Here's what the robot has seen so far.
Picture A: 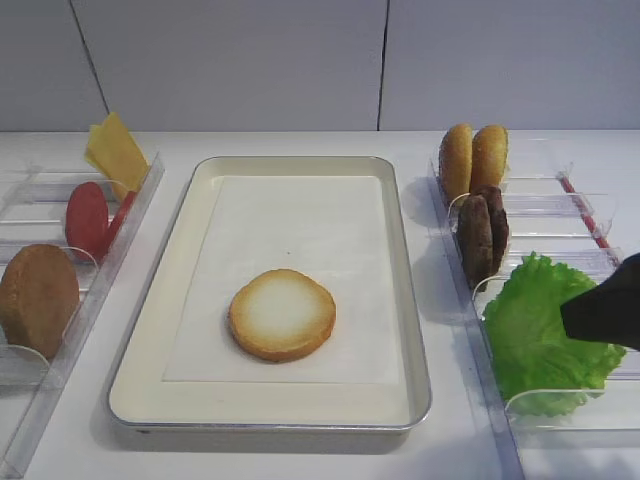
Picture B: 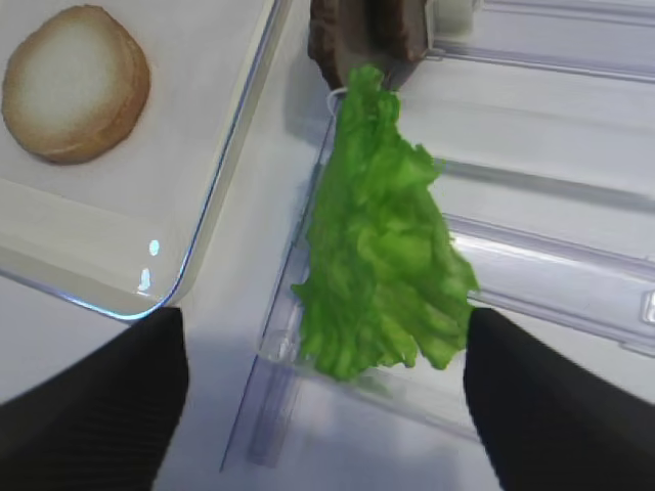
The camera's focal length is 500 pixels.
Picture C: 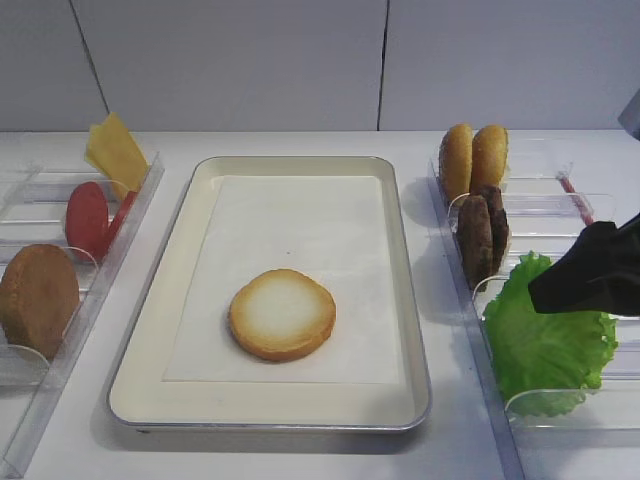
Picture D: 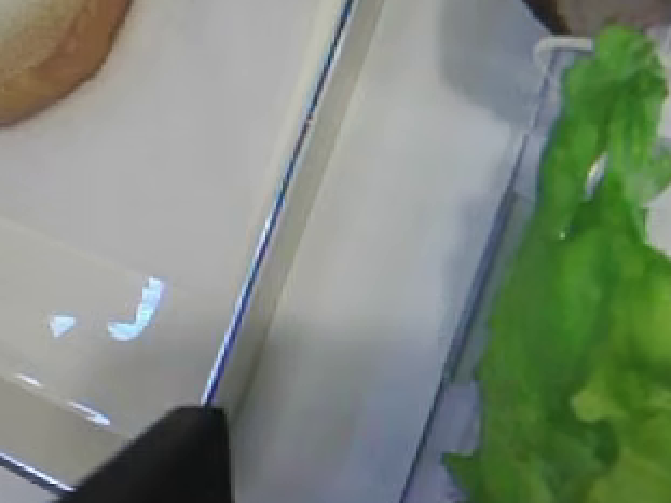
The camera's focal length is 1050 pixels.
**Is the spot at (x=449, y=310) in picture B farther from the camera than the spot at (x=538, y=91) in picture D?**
No.

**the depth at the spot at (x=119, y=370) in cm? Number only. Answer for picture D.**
27.7

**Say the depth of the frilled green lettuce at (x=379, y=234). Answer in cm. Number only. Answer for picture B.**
16.6

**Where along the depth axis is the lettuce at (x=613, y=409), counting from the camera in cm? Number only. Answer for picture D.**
13.8

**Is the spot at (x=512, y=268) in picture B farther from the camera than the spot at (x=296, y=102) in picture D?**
No.

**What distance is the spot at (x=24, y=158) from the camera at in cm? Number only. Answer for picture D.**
29.9

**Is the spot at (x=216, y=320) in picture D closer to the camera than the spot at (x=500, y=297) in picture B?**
No.

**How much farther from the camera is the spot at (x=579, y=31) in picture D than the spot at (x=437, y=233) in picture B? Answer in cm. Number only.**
3.5

